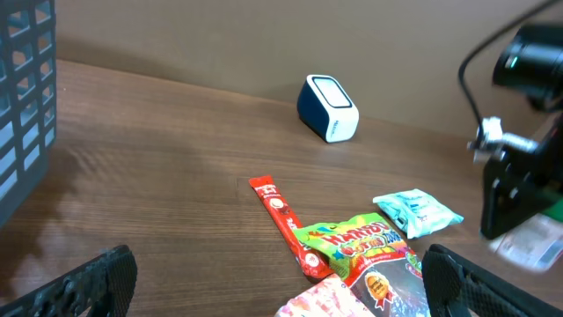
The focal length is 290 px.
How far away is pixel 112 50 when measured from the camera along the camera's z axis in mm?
521

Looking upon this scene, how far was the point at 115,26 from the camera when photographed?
19.62 inches

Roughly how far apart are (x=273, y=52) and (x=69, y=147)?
39.6cm

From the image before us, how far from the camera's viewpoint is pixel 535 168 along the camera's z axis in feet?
0.866

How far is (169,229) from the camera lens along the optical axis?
0.290 metres

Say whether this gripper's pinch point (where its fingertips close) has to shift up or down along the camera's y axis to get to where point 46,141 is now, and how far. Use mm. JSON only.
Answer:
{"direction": "up", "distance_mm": 51}

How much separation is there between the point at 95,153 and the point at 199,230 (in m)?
0.168

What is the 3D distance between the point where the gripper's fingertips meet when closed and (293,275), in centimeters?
21.2

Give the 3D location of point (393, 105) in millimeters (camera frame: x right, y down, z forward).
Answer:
(283, -138, 725)

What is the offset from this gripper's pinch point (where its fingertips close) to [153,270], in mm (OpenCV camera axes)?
(-113, 65, 156)

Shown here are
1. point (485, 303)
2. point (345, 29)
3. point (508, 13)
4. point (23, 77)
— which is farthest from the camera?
point (508, 13)

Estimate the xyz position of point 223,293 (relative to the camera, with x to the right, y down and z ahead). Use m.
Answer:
(-0.052, 0.119, 0.253)

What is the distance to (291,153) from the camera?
1.569 feet

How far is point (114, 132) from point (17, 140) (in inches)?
6.90

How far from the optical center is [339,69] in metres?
0.636

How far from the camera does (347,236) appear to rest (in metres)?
0.314

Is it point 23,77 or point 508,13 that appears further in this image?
point 508,13

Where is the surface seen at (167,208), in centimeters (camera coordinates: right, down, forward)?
(-12.6, 5.3, 31.2)

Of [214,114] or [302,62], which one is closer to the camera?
[214,114]

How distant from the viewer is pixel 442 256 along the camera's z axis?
85 mm

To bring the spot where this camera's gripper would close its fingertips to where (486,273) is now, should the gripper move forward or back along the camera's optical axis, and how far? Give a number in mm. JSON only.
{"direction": "back", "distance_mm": 23}

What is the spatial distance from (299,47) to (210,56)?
18.1cm

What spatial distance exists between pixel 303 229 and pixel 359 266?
0.076 metres

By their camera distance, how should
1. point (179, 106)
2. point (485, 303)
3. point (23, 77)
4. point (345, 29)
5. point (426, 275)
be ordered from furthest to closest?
point (345, 29) > point (179, 106) > point (23, 77) > point (426, 275) > point (485, 303)

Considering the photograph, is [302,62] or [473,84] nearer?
[302,62]

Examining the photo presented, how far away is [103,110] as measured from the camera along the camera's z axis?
42.0cm

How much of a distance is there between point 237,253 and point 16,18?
25.3 cm
